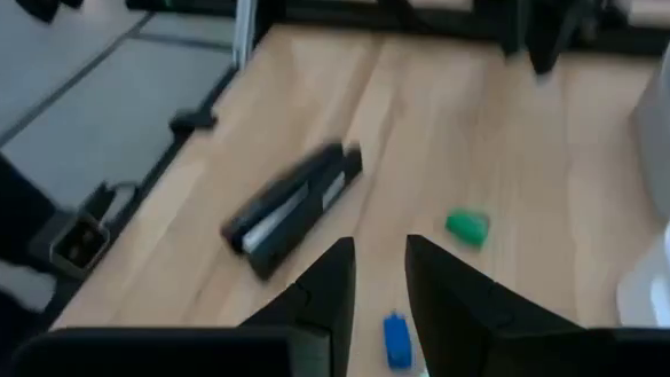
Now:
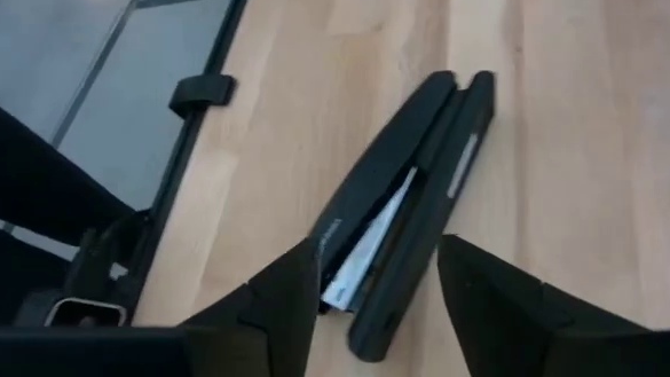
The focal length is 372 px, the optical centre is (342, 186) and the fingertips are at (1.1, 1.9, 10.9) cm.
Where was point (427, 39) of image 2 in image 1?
[344, 121]
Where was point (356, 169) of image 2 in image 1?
[275, 179]
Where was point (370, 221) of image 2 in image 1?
[275, 208]
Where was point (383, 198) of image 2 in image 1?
[285, 195]
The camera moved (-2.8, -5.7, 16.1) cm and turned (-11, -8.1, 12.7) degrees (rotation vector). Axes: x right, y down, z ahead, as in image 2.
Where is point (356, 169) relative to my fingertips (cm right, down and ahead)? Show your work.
In image 1: (275, 179)
Lens distortion: small
Corrected for the turn = (275, 179) rotated by (11, 8.1, -12.7) degrees = (319, 117)
Shift in y = 117 - 169 = -52 px
Pixels from centre = 117 - 186 = -69 px
Depth = (focal length * move down - pixels from centre * move ahead) / shift = (372 * (-5.7) - (-69) * 16.1) / (-52) = (-2120.4 - (-1110.9)) / (-52) = -1009.5 / (-52) = 19.4 cm
Right of the camera = (x - centre x) * depth / focal length = (356 - 342) * 19.4 / 372 = 0.7 cm
Down from the camera = (y - centre y) * depth / focal length = (169 - 186) * 19.4 / 372 = -0.9 cm
From the fingertips = (right, down, depth) - fingertips = (0.7, -0.9, 19.4) - (1.1, 1.9, 10.9) = (-0.4, -2.8, 8.5) cm
Is that point where the fingertips would close? no
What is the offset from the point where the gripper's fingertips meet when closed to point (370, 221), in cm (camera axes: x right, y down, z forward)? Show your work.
In image 1: (275, 208)
Lens distortion: small
Corrected for the turn = (275, 208) rotated by (11, 8.1, -12.7) degrees = (326, 145)
Shift in y = 145 - 221 = -76 px
Pixels from centre = 145 - 186 = -41 px
Depth = (focal length * move down - pixels from centre * move ahead) / shift = (372 * (-5.7) - (-41) * 16.1) / (-76) = (-2120.4 - (-660.1)) / (-76) = -1460.3 / (-76) = 19.2 cm
Right of the camera = (x - centre x) * depth / focal length = (370 - 342) * 19.2 / 372 = 1.4 cm
Down from the camera = (y - centre y) * depth / focal length = (221 - 186) * 19.2 / 372 = 1.8 cm
From the fingertips = (right, down, depth) - fingertips = (1.4, 1.8, 19.2) - (1.1, 1.9, 10.9) = (0.3, -0.1, 8.3) cm
Is that point where the fingertips would close? no
